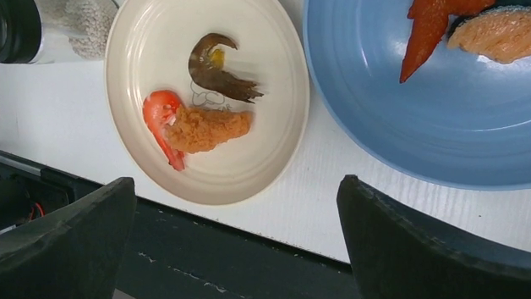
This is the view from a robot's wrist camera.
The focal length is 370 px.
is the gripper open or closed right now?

It's open, with a wide gap between the two dark fingers.

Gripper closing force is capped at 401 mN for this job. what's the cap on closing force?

401 mN

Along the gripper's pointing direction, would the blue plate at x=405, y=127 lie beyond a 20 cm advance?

no

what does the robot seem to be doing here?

It looks like it's moving food pieces between two dishes, though the photo alone doesn't confirm it.

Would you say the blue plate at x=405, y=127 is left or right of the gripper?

right

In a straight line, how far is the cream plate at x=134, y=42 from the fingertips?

22.9 cm

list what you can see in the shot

A cream plate and a blue plate with food pieces on them, a clear container with a dark end at the top left, a white surface, and two dark gripper fingers.

